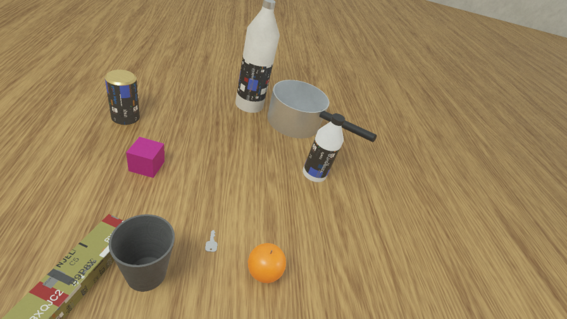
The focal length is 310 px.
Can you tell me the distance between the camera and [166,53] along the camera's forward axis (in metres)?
1.092

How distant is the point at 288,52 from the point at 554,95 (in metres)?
1.586

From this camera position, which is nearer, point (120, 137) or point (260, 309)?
point (260, 309)

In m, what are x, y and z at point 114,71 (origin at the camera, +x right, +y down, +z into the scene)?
(-0.395, -0.205, 0.728)

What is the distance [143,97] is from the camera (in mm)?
882

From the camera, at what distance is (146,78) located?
952 mm

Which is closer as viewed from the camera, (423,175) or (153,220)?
(153,220)

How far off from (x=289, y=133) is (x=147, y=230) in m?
0.498

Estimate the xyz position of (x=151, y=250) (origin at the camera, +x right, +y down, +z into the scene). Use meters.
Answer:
(-0.229, 0.158, 0.542)

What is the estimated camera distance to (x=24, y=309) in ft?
1.390

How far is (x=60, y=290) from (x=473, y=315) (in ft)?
2.412

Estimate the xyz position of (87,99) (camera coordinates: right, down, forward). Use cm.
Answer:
(-51.5, -15.7, 82.0)

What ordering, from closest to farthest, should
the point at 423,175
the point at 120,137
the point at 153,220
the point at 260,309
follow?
1. the point at 153,220
2. the point at 260,309
3. the point at 120,137
4. the point at 423,175

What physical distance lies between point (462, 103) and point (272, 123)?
0.963 m

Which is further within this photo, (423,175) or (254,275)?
(423,175)

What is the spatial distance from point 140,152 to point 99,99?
30.0cm

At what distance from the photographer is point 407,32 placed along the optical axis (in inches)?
79.46

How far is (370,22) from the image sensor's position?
1983 mm

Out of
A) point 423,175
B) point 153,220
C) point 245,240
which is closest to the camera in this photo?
point 153,220

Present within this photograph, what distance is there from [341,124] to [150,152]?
0.419 metres

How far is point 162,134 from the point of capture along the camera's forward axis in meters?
0.792

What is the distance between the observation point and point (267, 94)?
1.053 m

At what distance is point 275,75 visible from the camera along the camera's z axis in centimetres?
116.4
